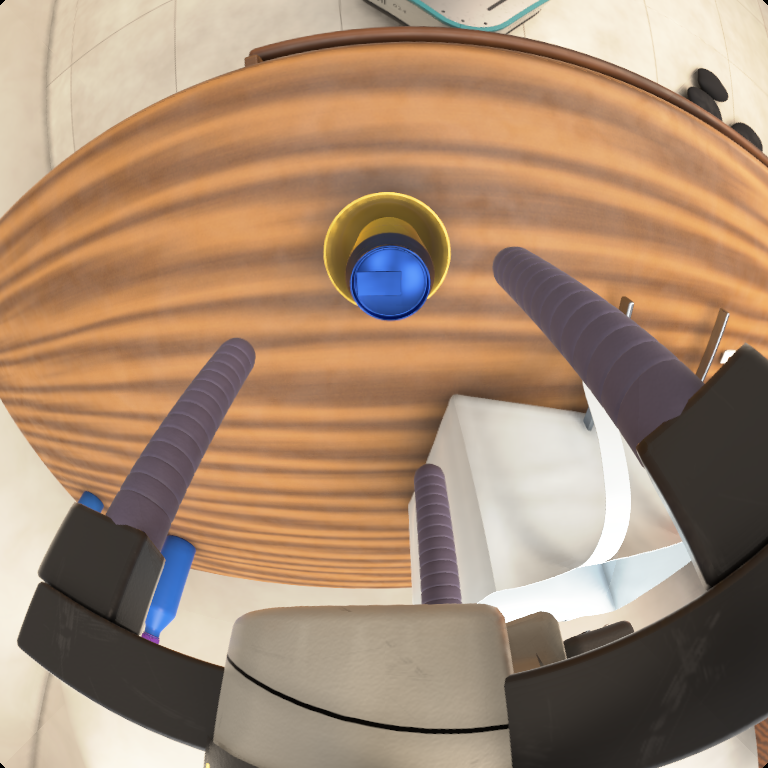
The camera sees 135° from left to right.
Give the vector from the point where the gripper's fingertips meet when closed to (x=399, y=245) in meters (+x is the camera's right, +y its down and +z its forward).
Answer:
(0.005, -0.067, 0.017)

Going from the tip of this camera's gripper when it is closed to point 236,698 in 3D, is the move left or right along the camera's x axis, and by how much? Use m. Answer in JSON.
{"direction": "left", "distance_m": 0.024}

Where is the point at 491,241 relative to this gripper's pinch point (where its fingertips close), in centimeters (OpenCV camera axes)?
(9.2, -12.1, 11.7)

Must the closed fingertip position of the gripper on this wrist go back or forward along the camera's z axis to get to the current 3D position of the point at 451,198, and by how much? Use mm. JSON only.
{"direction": "forward", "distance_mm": 97}

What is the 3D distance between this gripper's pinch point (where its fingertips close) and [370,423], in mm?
247

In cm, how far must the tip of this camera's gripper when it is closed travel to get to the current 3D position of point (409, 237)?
8.0

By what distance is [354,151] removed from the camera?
0.215 m

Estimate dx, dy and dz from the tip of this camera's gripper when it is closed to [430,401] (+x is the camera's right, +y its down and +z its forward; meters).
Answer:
(0.049, 0.025, 0.221)

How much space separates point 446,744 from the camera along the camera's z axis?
0.019 meters

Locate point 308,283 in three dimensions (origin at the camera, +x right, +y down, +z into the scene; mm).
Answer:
(-69, -92, 283)

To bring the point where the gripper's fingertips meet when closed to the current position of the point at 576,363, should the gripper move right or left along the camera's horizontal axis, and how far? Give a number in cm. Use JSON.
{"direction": "right", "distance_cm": 3.5}

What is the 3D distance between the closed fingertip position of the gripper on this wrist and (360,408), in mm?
232

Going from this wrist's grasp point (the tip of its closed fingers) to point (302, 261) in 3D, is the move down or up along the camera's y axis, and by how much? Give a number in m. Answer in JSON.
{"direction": "up", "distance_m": 0.104}

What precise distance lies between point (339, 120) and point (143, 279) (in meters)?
0.253

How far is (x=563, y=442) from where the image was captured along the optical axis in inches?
12.80

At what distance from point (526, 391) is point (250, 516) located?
49.8 cm

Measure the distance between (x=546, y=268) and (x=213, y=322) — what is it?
1.046 feet

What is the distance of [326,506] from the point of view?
0.489 m

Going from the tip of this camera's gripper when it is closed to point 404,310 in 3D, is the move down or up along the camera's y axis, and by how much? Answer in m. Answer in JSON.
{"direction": "up", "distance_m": 0.036}

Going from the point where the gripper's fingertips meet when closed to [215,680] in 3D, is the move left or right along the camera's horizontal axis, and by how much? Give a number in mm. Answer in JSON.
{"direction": "left", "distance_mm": 31}
